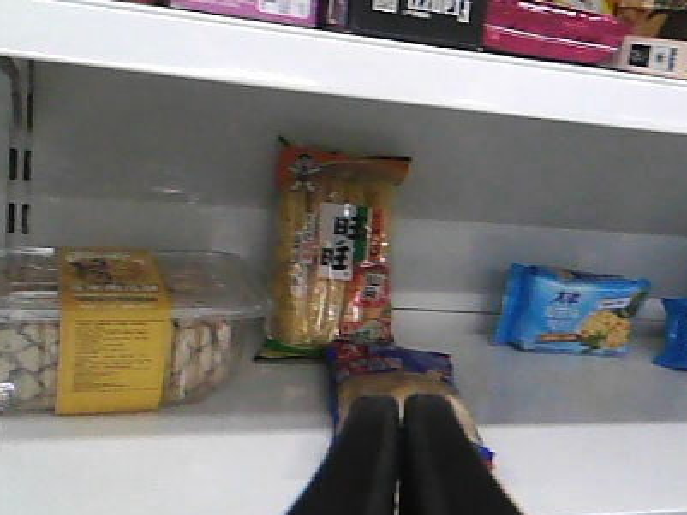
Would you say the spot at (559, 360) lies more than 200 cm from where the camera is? No
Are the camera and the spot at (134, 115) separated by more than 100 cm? No
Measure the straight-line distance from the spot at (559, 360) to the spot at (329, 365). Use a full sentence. Going straight from the spot at (559, 360) to the spot at (329, 365) covers 25.9 cm.
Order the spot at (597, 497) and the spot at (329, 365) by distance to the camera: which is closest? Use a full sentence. Looking at the spot at (597, 497) and the spot at (329, 365), what sits nearer the lens is the spot at (597, 497).
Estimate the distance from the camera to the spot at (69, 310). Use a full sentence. The spot at (69, 310) sits 59.2 cm from the camera.
